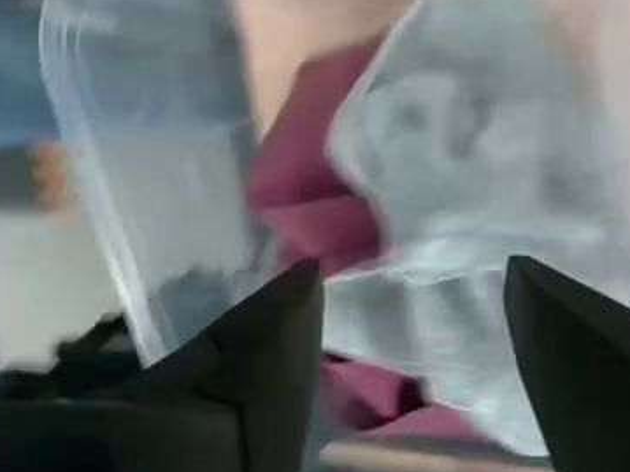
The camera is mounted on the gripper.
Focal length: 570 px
Distance from the fingertips to the light grey cloth seen at (471, 146): 0.150 metres.
Ignoring sideways offset, the maroon cloth seen at (307, 204) is ahead of the fingertips along the approach axis by 0.155 metres.
The horizontal offset in the image from the tool tip to the maroon cloth seen at (307, 204) is 0.042 metres left.
